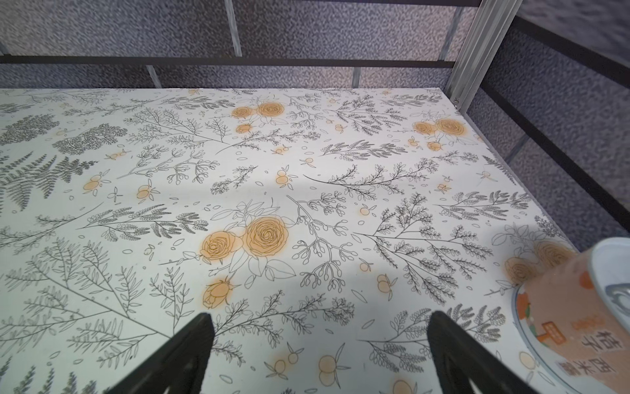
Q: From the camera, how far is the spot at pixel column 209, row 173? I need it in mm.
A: 240 mm
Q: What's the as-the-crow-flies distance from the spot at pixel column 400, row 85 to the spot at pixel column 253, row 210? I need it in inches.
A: 15.1 in
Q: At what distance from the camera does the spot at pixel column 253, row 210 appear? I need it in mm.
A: 214 mm
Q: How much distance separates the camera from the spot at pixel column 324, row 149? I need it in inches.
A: 10.8 in
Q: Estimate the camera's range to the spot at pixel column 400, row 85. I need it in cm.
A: 43.4 cm
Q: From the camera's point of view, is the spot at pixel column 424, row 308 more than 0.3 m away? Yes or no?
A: No
